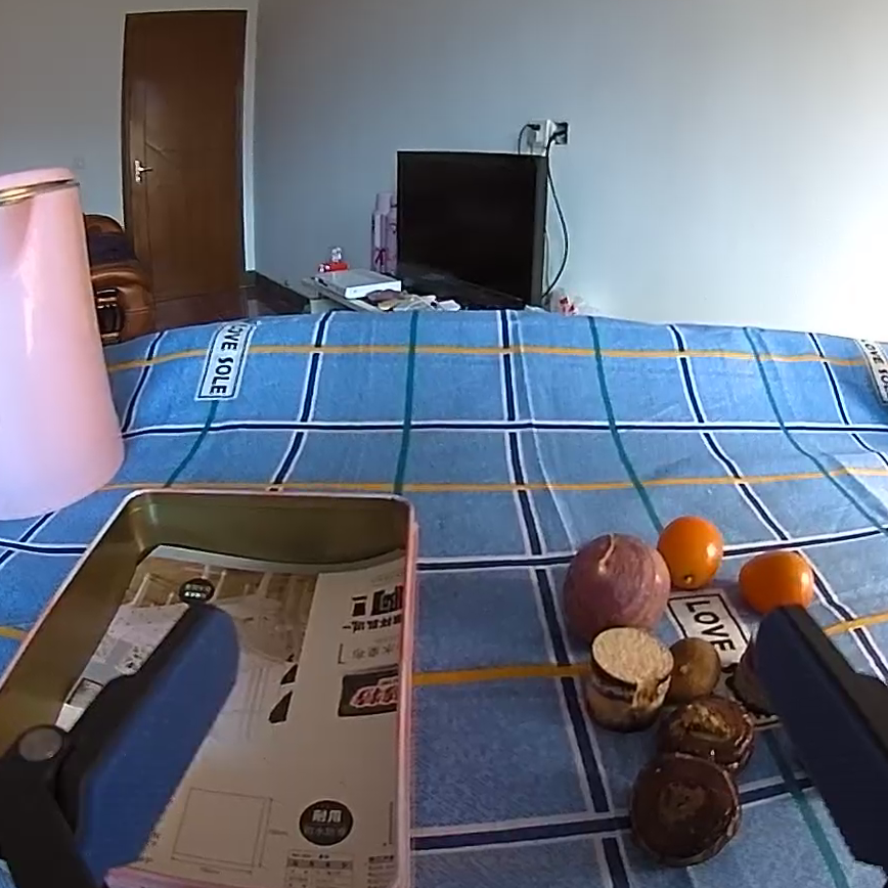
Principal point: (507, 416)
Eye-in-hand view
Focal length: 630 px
Report x, y, z in centimetres for the pink kettle, relative to the camera, with axes x forward, y right, z down.
29.2, -28.8, -5.6
